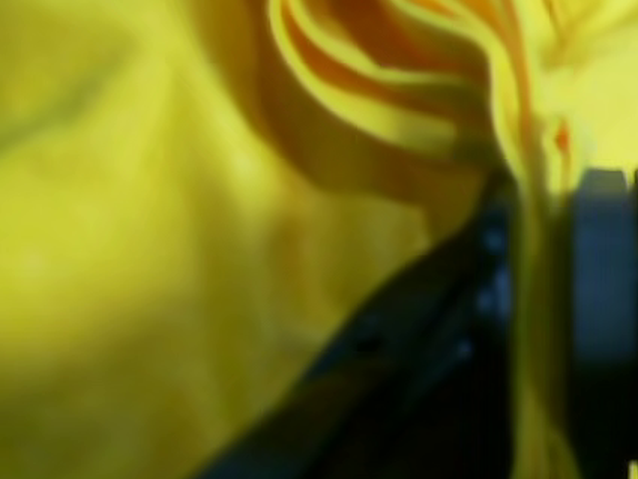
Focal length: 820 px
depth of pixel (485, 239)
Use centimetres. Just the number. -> 9.6
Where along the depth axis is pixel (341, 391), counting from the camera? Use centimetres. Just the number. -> 8.0
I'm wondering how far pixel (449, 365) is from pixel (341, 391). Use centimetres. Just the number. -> 1.1
